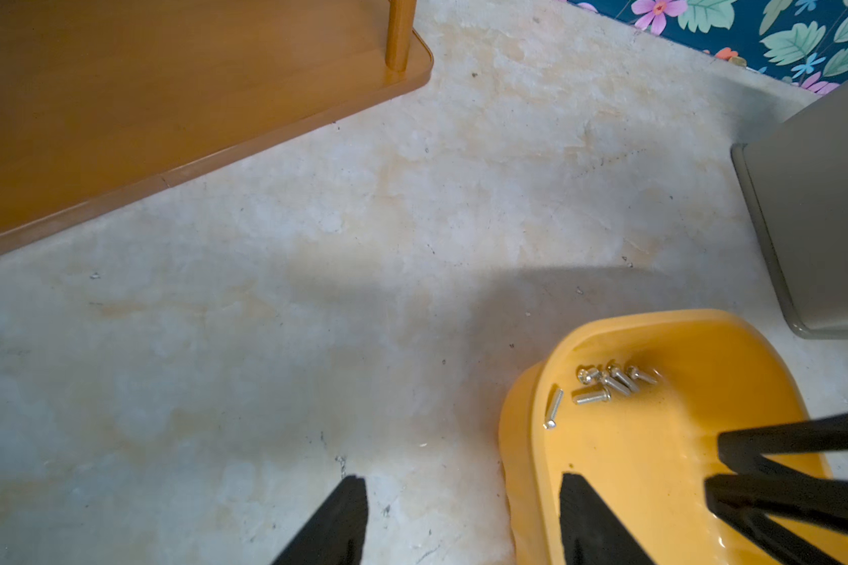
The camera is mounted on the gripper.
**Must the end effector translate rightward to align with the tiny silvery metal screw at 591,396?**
yes

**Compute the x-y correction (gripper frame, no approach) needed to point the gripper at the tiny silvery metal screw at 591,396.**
It's 0.073 m to the right and 0.061 m down in the gripper's frame.

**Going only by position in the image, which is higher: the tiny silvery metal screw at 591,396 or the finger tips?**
In the image, the tiny silvery metal screw at 591,396 appears higher than the finger tips.

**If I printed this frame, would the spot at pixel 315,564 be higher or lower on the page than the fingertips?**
The spot at pixel 315,564 is lower in the frame.

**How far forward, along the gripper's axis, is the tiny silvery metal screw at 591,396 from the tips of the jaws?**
Still 0.101 m.

